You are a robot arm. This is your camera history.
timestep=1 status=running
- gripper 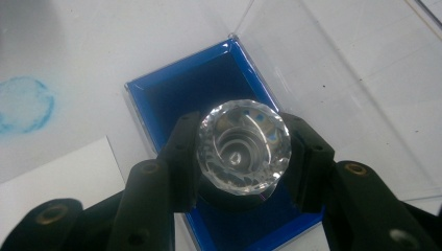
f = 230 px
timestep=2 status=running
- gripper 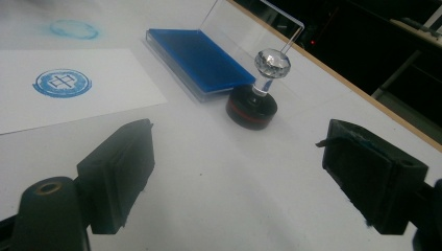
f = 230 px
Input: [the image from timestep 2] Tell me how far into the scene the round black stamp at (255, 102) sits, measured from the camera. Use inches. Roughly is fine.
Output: 9 inches
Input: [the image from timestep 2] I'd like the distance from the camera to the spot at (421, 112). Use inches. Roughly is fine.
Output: 54 inches
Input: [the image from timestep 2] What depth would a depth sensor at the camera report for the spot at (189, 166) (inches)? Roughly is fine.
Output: 7 inches
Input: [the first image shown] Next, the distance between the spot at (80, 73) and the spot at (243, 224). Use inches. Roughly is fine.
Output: 6 inches
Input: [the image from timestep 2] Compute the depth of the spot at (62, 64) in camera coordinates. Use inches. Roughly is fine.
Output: 9 inches
